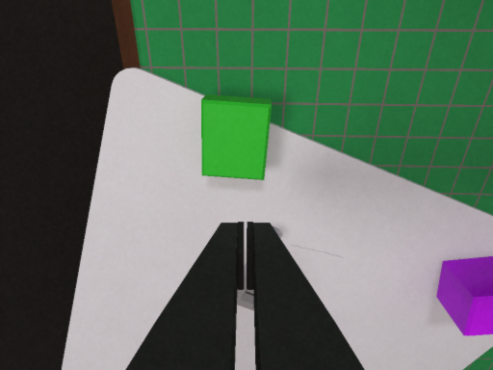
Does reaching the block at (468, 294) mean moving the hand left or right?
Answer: Right, that's it.
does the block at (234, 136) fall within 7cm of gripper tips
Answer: yes
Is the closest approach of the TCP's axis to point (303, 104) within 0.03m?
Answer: no
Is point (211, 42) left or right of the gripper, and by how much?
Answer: That's 0.6in to the left.
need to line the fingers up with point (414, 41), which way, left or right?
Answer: Right, no doubt.
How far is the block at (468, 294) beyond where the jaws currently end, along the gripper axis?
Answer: About 1.0in.
